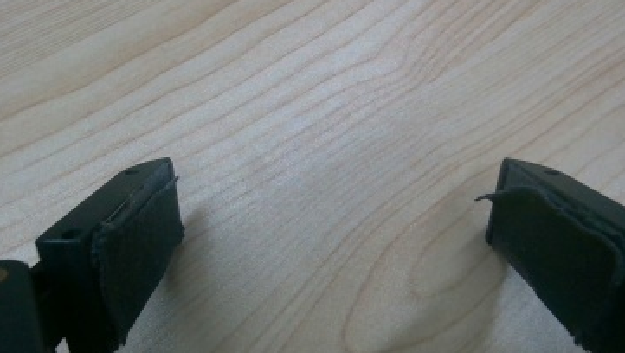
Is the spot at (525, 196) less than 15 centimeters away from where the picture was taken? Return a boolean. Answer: true
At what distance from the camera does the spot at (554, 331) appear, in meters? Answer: about 0.093 meters
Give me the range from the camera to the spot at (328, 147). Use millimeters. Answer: about 117 millimeters
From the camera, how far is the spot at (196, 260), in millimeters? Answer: about 100 millimeters
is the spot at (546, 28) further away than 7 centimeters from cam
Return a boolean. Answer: true
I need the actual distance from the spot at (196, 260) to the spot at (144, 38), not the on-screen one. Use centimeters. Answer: about 8.7 centimeters
